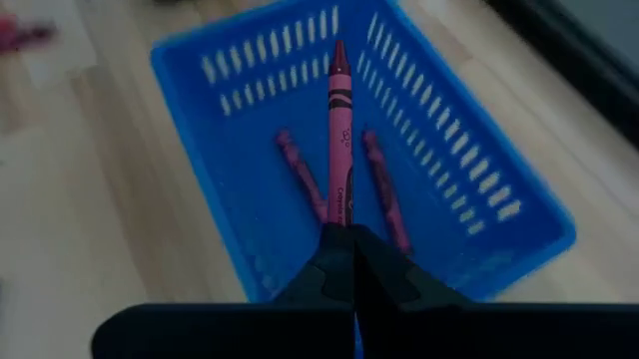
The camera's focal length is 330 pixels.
Query: To reach the blue basket near <241, 69>, which way would the magenta crayon near <373, 153> need to slide across the image, right or left?
Result: left
Query: Should the gripper move right or left so that it ends up closer to the pale pink crayon near <298, 165>?
Result: left
Query: Which vertical direction in the image is the magenta crayon near <373, 153> from the blue basket near <241, 69>? Answer up or down.
Result: down
Query: If the blue basket near <241, 69> were slid to the pale pink crayon near <298, 165>, which way would it move in the image, down or up?
Result: down
